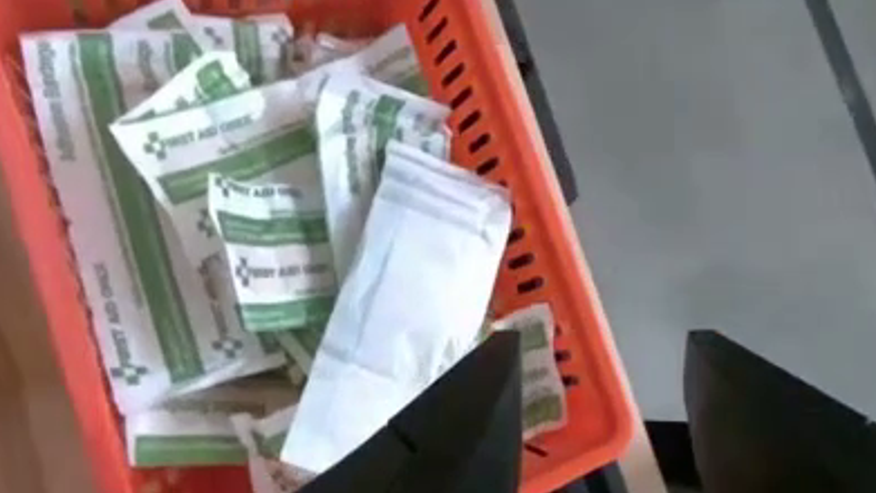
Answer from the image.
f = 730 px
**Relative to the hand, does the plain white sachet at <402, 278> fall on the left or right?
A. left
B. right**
A. left

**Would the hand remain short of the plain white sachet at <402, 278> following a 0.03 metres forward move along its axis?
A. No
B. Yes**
B. Yes

